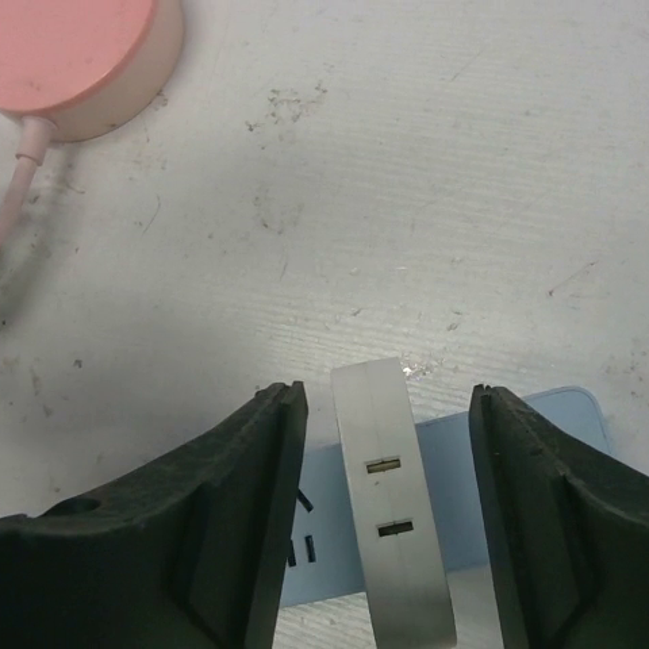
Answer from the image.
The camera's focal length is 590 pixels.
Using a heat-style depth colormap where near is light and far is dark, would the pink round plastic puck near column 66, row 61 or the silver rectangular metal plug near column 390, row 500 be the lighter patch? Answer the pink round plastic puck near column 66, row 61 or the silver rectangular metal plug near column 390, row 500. The silver rectangular metal plug
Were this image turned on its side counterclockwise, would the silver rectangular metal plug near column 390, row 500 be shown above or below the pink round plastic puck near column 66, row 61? Above
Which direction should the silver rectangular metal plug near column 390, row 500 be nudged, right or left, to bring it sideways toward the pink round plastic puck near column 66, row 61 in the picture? Left
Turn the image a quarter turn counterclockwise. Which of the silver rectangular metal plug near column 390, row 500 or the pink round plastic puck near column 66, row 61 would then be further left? The pink round plastic puck
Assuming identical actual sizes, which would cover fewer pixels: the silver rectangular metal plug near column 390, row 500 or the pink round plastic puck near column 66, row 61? The pink round plastic puck
